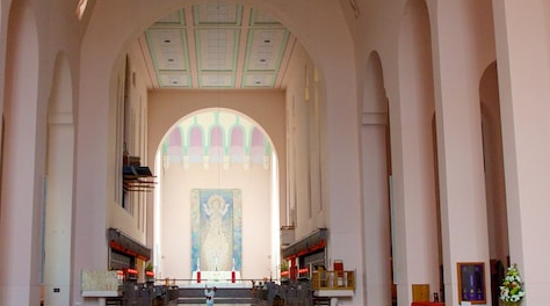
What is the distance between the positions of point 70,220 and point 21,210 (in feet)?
14.8

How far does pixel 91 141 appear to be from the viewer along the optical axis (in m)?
22.0

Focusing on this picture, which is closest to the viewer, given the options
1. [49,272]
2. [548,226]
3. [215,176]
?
[548,226]

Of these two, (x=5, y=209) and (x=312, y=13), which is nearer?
(x=5, y=209)

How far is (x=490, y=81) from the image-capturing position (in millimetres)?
20597

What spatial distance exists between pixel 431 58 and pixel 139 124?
1744cm

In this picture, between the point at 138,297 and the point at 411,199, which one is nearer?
the point at 411,199

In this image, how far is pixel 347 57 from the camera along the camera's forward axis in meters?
22.9

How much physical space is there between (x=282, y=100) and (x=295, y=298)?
1495 cm

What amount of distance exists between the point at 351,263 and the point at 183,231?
22435 mm

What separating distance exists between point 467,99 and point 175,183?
101 feet

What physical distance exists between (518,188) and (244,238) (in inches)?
1298

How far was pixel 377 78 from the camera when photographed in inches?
852

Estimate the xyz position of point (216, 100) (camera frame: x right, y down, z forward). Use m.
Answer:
(-2.77, -2.48, 36.28)

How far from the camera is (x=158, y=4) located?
22.9 metres

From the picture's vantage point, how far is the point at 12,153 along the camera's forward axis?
1606cm

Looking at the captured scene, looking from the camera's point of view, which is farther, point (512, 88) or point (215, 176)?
point (215, 176)

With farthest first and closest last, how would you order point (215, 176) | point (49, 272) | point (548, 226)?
point (215, 176), point (49, 272), point (548, 226)

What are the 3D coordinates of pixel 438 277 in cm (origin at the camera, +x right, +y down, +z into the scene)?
(342, 263, 1668)

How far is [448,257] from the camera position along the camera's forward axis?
44.8 feet

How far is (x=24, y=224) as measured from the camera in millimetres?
15750

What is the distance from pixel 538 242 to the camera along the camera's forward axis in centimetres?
1095

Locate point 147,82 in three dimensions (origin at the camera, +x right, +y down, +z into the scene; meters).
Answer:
(-5.64, -3.11, 34.09)
